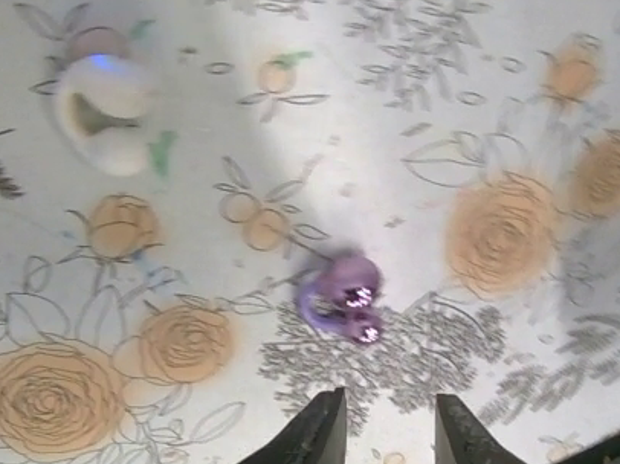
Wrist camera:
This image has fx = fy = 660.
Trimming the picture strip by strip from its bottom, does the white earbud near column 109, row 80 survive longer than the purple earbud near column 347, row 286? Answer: yes
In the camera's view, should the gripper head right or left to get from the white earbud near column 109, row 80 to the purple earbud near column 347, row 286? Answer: right
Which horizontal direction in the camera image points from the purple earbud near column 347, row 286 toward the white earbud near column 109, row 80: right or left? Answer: left
